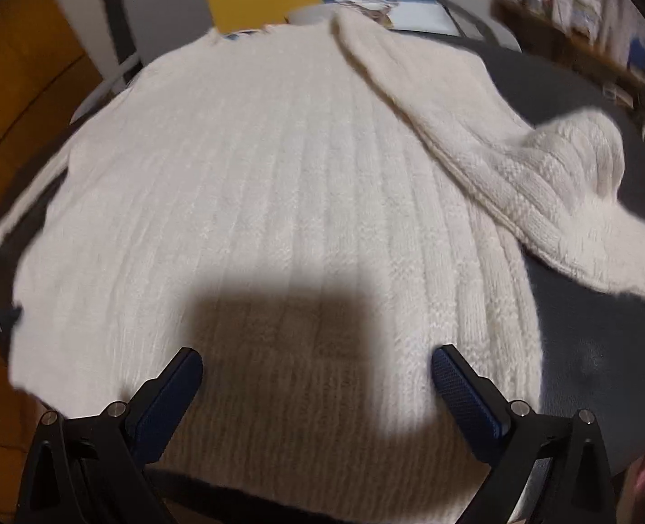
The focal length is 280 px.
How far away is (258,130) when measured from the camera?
0.201 metres

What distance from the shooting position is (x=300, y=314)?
4.87 inches

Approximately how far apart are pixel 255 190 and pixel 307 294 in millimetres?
78

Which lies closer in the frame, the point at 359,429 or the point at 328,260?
the point at 359,429

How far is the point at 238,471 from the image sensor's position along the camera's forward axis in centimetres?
8.8

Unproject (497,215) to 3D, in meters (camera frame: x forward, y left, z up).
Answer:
(0.137, -0.101, 0.027)

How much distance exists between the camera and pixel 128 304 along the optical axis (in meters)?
0.135

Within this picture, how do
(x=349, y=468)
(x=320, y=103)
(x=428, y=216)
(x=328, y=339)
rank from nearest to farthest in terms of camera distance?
1. (x=349, y=468)
2. (x=328, y=339)
3. (x=428, y=216)
4. (x=320, y=103)

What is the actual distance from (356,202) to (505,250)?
0.292 ft

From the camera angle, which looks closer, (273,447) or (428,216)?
(273,447)

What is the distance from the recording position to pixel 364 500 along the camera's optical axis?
0.258 ft

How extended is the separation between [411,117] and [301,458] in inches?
8.37

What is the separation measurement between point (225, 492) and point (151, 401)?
0.062 metres

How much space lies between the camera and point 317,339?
4.54 inches

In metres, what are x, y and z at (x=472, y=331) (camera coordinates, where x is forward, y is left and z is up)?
(0.112, -0.069, -0.031)

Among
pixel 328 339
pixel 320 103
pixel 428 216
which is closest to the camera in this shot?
pixel 328 339

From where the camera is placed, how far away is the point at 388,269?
0.130m

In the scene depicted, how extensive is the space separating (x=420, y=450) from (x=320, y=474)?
0.040m

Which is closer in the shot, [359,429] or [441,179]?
[359,429]

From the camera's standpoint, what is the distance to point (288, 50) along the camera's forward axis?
0.896 feet

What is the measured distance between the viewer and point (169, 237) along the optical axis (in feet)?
0.510

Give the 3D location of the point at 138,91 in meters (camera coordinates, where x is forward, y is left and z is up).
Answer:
(0.295, 0.278, 0.265)

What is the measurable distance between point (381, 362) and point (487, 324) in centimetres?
5.5
